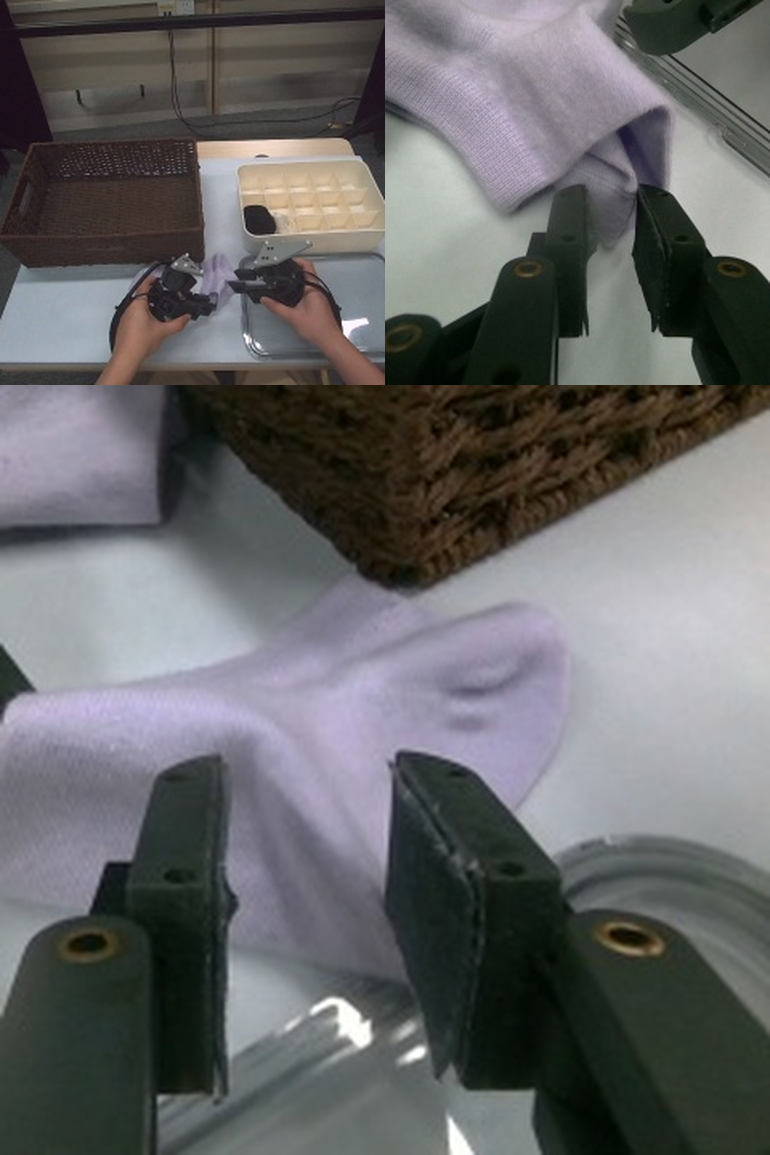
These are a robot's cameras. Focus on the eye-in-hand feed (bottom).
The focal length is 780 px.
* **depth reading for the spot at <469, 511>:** 18 cm
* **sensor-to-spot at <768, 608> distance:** 19 cm
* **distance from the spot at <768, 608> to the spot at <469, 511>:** 7 cm
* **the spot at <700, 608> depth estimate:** 19 cm
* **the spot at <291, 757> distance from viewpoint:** 10 cm
